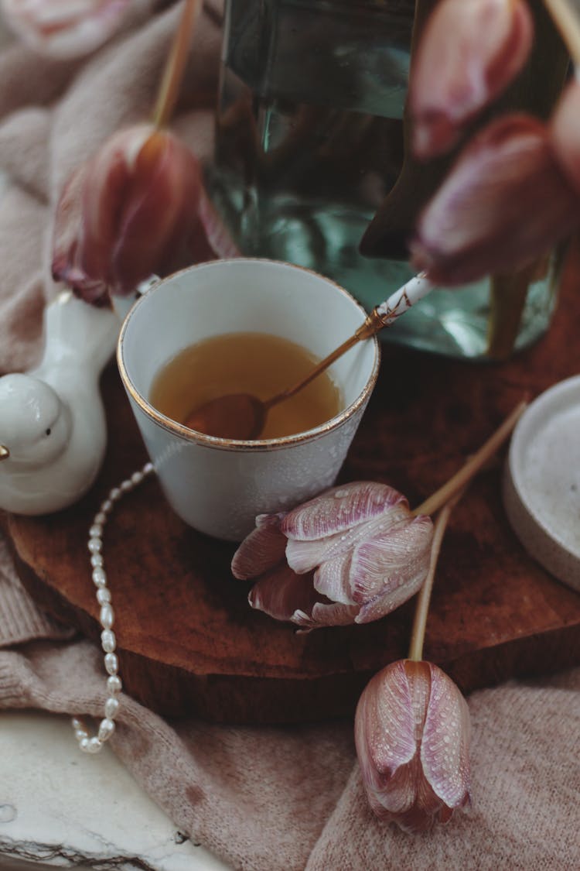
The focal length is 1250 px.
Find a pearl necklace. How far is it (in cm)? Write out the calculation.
Location: (106, 619)
Opposite edges: (96, 752), (127, 478)
Apparent span = √((127 - 96)² + (752 - 478)²) = 276 px
Real span ≈ 9.1 cm
Depth = focal length · real span / apparent span = 1250 · 9.1 / 276 = 41.2 cm
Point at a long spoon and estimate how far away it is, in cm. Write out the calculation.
Location: (256, 410)
Opposite edges: (196, 431), (431, 285)
Apparent span = √((431 - 196)² + (431 - 285)²) = 277 px
Real span ≈ 9.4 cm
Depth = focal length · real span / apparent span = 1250 · 9.4 / 277 = 42.4 cm
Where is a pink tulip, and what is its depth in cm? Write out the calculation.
Location: (337, 557)
Opposite edges: (235, 576), (431, 534)
Apparent span = √((431 - 235)² + (576 - 534)²) = 200 px
Real span ≈ 6.1 cm
Depth = focal length · real span / apparent span = 1250 · 6.1 / 200 = 38.1 cm
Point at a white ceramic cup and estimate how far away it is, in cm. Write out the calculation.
Location: (232, 464)
Opposite edges: (232, 540), (253, 260)
Apparent span = √((253 - 232)² + (540 - 260)²) = 281 px
Real span ≈ 9.2 cm
Depth = focal length · real span / apparent span = 1250 · 9.2 / 281 = 40.9 cm
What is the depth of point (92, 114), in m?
0.534
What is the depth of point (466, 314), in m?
0.490
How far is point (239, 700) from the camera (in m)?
0.413
